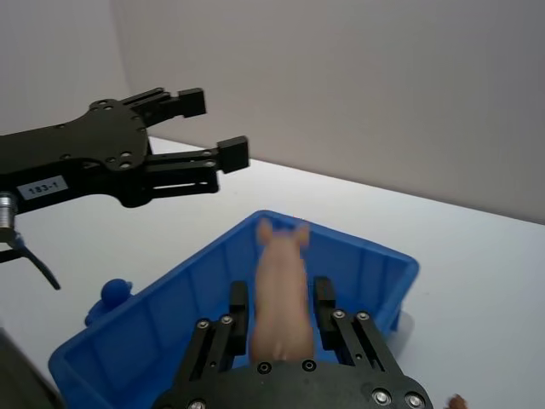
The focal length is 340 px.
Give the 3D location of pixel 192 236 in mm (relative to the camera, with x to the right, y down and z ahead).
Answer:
(-112, 44, 473)

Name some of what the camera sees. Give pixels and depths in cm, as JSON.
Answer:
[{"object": "table", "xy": [477, 256], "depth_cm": 40.1}, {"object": "pink doll", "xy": [281, 273], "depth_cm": 15.2}, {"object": "box", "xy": [375, 265], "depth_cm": 31.4}, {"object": "blue doll", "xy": [115, 292], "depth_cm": 32.4}]

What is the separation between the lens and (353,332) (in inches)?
5.20

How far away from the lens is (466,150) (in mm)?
477

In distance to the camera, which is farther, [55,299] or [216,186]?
[55,299]

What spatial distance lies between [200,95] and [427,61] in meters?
0.359

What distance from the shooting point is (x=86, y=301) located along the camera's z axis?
37.2cm

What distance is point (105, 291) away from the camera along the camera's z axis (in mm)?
325

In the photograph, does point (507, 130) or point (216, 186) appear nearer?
point (216, 186)

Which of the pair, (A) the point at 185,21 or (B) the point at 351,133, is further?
(A) the point at 185,21

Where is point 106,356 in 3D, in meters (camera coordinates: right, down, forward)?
(-0.124, 0.114, 0.249)

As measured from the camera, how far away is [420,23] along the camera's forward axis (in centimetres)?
44.6

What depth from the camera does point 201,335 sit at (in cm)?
13.2

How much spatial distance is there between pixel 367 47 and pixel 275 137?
238 mm

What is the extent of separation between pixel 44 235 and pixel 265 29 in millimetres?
484

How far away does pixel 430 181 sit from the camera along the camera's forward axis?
526mm

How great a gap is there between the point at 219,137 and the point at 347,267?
504 millimetres

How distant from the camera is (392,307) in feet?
0.819
